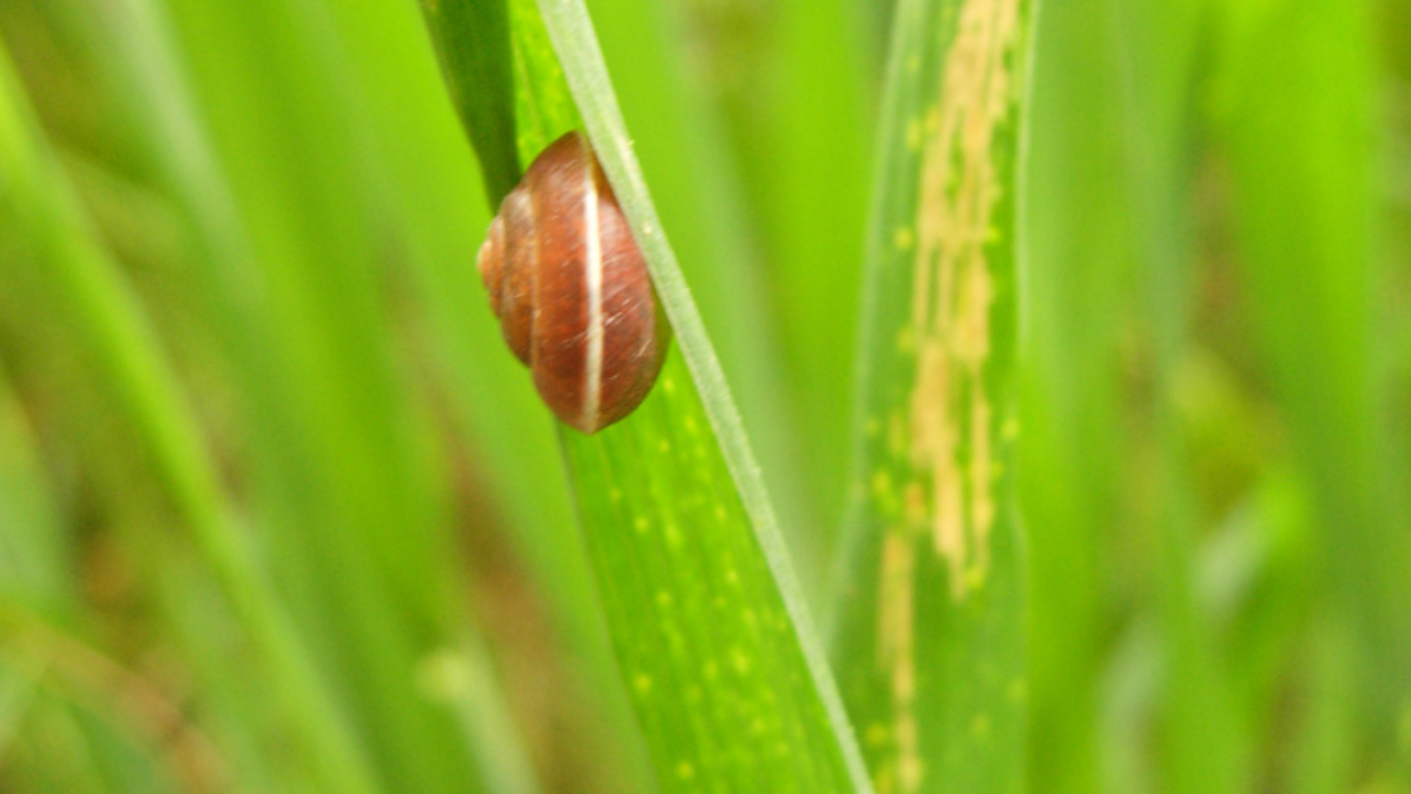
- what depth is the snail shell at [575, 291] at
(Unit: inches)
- Close to 3.1 inches.
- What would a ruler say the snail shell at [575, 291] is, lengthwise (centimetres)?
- 1.2 centimetres or so.
